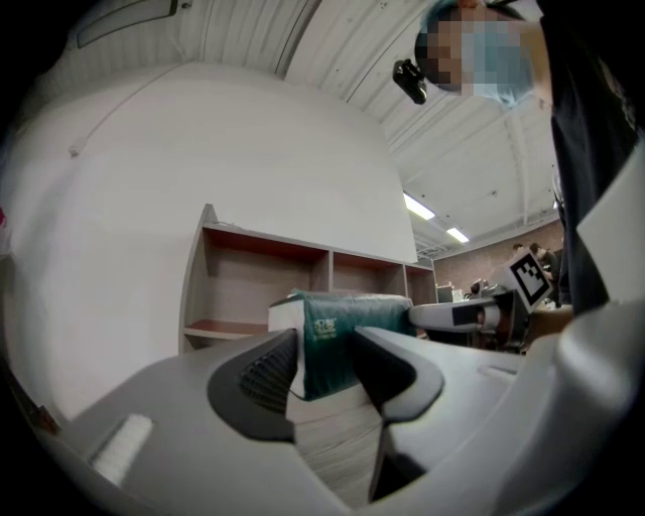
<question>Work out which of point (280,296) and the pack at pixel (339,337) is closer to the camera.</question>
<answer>The pack at pixel (339,337).</answer>
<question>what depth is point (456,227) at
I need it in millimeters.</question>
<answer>Roughly 2692 mm.</answer>
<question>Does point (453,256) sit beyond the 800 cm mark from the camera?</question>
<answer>No.</answer>
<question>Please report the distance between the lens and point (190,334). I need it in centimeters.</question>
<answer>Roughly 20.9 cm.</answer>
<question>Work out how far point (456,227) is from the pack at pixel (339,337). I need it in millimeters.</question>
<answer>Roughly 3955 mm.</answer>
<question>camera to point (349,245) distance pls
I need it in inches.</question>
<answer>Roughly 23.8 in.</answer>
